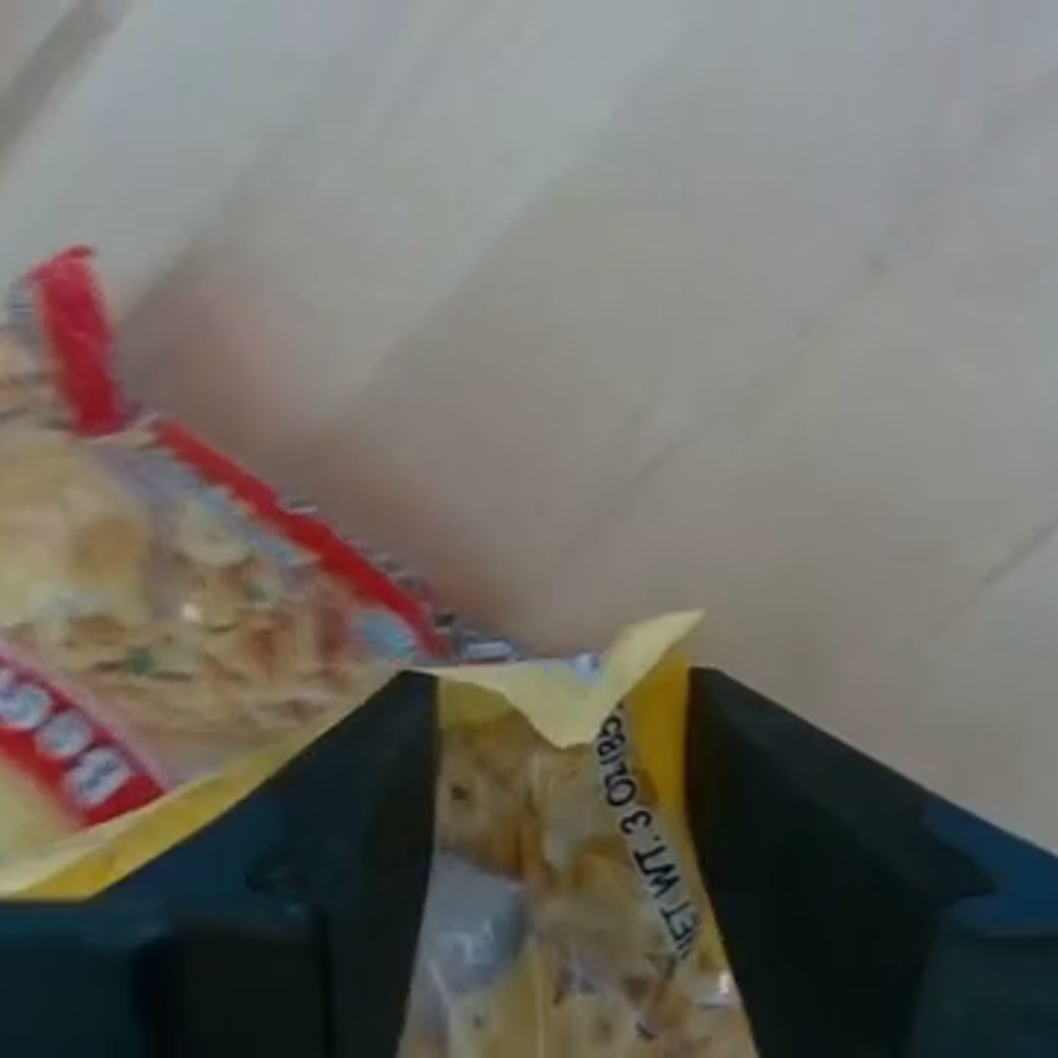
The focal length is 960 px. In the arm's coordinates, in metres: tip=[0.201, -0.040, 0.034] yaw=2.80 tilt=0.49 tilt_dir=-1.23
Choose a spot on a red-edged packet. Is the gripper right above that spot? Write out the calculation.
Red-edged packet: pixel (60, 565)
Where the gripper would land: (555, 705)
Error right in the image ≈ -0.073 m
Error up in the image ≈ 0.017 m
Image right, in the arm's axes = (cos(yaw), sin(yaw)) = (cos(2.80), sin(2.80)) = (-0.942, 0.335)
Image up, in the arm's axes = (-sin(yaw), cos(yaw)) = (-0.335, -0.942)
Move = error right × image right + error up × image up = -0.073 × (-0.942, 0.335) + 0.017 × (-0.335, -0.942) = (0.063, -0.040) m
Goal = tip + move = (0.201, -0.040) + (0.063, -0.040) = (0.264, -0.080) m
Distance to move = √(0.063² + (-0.040)²) = 0.075 m
Lined up (within 0.02 m)? 0.075 ≥ 0.02, so no
